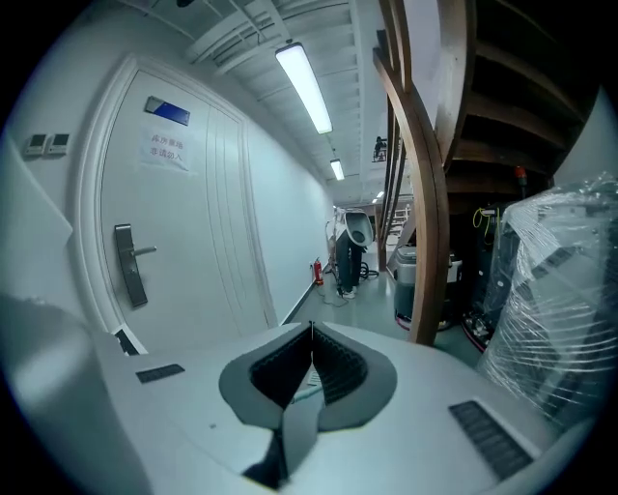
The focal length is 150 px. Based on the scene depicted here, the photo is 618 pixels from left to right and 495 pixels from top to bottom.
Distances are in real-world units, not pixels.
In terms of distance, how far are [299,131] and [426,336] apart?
3331 mm

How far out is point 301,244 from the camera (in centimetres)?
251.9

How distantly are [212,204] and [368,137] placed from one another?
3043mm

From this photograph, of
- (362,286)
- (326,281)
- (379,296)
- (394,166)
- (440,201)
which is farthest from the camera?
(326,281)

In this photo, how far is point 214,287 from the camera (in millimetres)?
914

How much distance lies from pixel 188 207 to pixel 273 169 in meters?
1.28

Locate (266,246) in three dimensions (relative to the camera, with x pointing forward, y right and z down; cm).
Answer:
(155.2, -48.6, -1.7)

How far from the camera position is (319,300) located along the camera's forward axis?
2378 millimetres

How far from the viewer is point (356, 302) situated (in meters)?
2.14

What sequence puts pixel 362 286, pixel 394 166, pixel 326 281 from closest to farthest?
pixel 394 166 → pixel 362 286 → pixel 326 281

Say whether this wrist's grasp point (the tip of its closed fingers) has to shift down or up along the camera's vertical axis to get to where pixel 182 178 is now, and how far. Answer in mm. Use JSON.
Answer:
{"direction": "up", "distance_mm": 487}

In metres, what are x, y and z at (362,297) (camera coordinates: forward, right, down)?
(2.255, 0.855, 0.817)

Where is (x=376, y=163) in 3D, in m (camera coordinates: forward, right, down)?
(4.302, 2.217, -2.832)

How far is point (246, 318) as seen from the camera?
1.18m

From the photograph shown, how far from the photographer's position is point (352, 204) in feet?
15.47

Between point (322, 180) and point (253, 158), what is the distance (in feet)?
10.79

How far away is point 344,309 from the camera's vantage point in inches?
78.07

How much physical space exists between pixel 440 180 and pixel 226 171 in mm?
1586

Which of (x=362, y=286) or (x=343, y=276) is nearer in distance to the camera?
(x=343, y=276)

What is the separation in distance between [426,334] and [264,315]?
4.983ft

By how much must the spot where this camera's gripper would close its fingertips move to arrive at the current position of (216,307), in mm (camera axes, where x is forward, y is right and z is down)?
(800, -671, 384)

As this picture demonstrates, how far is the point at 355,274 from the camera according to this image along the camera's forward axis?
2359 millimetres

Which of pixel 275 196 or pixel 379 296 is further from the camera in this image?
pixel 379 296

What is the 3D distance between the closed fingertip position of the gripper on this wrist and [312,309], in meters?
2.17

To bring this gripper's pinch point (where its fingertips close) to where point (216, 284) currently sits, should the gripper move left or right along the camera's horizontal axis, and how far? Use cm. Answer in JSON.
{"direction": "left", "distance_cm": 67.0}

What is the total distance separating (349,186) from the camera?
4566mm

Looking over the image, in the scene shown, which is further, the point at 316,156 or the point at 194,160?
the point at 316,156
